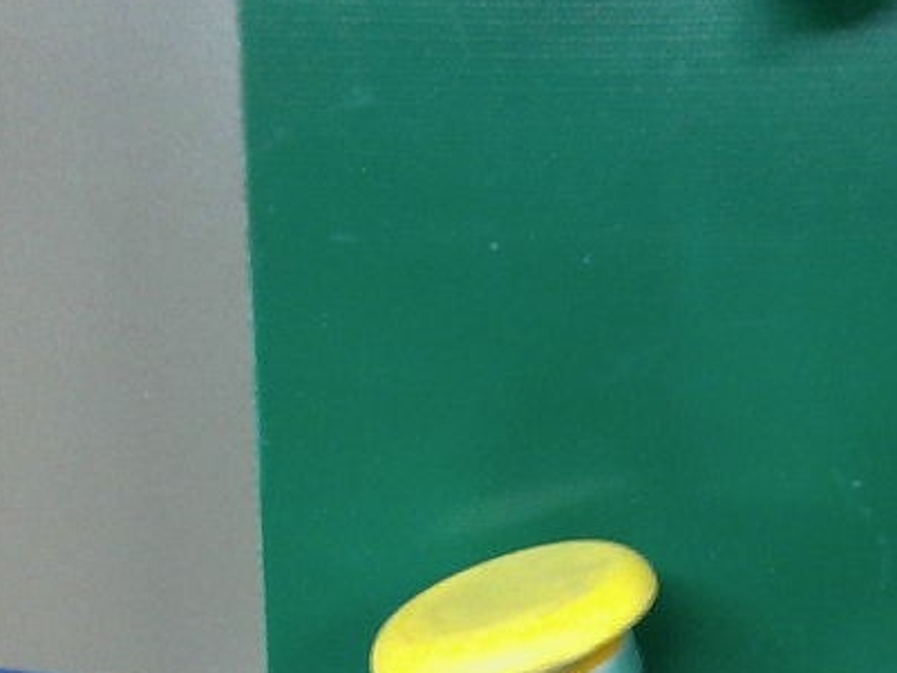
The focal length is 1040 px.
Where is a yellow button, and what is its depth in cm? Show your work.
Position in the image: (511, 627)
Endpoints: (372, 665), (656, 584)
Size in the image = √((656 − 372)² + (665 − 584)²) = 295 px
Physical size ≈ 4.1 cm
Depth = focal length × physical size ÷ size in the image = 1040 × 4.1 ÷ 295 = 14.5 cm
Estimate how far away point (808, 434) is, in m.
0.150
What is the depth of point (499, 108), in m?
0.147
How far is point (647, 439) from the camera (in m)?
0.154
